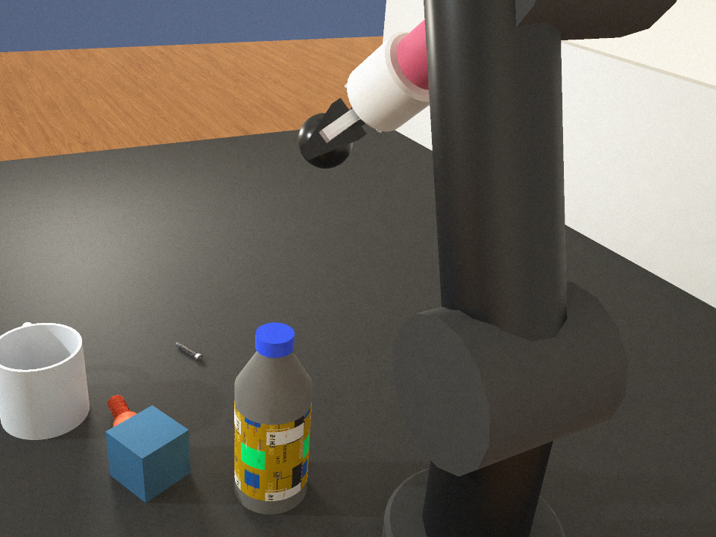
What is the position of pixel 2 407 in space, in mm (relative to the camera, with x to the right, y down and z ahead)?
(-322, 126, 686)

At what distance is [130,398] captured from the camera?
75.5 centimetres

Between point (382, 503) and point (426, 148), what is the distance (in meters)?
0.97

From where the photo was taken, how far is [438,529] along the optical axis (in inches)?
22.25

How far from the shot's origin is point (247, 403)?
58.7 centimetres

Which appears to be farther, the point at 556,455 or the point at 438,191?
the point at 556,455

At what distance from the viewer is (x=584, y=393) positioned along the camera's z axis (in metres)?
0.49

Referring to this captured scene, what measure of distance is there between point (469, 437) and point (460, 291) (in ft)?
0.30

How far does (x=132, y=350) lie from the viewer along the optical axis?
2.718ft

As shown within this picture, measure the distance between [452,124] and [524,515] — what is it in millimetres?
285

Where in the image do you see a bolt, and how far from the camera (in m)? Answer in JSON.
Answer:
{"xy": [189, 351], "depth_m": 0.824}

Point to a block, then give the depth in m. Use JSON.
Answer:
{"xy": [148, 453], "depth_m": 0.620}

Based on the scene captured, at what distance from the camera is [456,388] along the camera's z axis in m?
0.48

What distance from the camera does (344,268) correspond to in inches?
40.61

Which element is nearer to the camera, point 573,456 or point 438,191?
point 438,191

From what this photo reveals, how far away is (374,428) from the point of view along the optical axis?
74.3 cm

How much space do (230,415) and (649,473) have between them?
404mm

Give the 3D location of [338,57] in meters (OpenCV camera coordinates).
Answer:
(-0.127, -1.409, 5.072)
